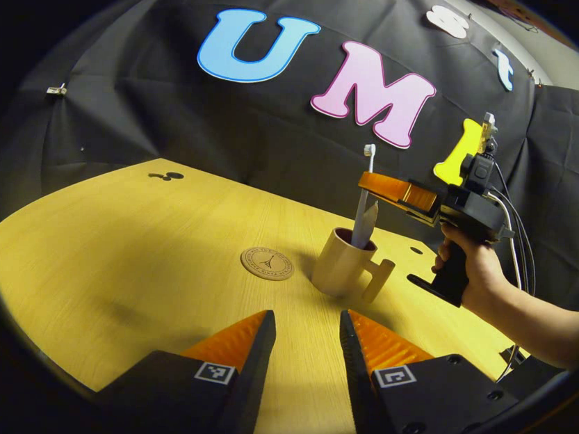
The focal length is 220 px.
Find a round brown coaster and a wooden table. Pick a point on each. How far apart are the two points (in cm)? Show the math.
Round brown coaster: pixel (267, 263), depth ≈ 35.0 cm
Wooden table: pixel (147, 266), depth ≈ 22.2 cm
Difference in the image plane ≈ 14.0 cm
Depth difference = 35.0 − 22.2 = 12.8 cm
Distance = √(difference in the image plane² + depth difference²) = √(14.0² + 12.8²) = 19.0 cm
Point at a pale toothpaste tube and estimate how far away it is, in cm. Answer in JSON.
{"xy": [366, 229], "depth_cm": 32.6}
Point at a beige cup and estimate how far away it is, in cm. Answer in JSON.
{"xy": [345, 266], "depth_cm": 32.3}
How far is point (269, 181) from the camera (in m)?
0.709
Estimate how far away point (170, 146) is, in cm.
59.5
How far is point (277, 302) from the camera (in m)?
0.274
